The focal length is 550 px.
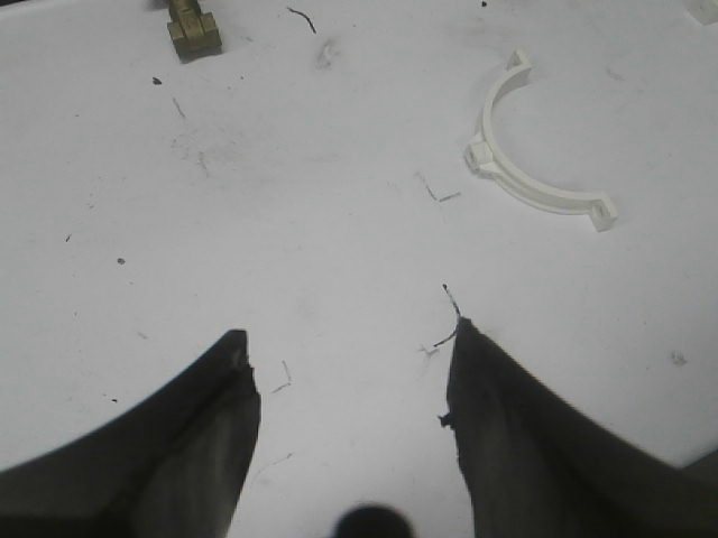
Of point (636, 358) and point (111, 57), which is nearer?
point (636, 358)

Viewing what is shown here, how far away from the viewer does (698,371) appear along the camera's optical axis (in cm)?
33.0

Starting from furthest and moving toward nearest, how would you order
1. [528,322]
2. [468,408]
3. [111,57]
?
1. [111,57]
2. [528,322]
3. [468,408]

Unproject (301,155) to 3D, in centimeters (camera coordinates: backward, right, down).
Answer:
(-38.5, -4.1, -6.2)

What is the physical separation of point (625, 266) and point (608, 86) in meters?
0.151

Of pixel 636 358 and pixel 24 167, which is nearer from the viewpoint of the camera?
pixel 636 358

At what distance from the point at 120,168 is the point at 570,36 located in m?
0.358

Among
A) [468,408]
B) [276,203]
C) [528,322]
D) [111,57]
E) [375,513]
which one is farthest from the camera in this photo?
[111,57]

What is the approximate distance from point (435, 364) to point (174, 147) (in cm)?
22.9

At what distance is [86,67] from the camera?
1.339ft

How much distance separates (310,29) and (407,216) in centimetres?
18.1

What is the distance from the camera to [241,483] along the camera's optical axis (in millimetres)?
109

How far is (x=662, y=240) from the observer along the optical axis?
368 millimetres

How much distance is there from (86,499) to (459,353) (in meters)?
0.076

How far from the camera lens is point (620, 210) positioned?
1.236ft

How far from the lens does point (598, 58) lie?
1.433 feet

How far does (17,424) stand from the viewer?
0.300 m

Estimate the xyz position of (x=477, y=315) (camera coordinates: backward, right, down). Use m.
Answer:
(-0.340, 0.073, 0.044)

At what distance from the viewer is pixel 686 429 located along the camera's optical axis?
0.315 meters

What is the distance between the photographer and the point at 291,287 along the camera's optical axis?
0.342m

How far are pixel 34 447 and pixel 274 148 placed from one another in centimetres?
22.8

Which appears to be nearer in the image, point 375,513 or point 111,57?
point 375,513

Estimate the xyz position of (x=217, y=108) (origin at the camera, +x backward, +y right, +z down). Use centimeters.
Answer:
(-39.9, -10.3, -9.8)
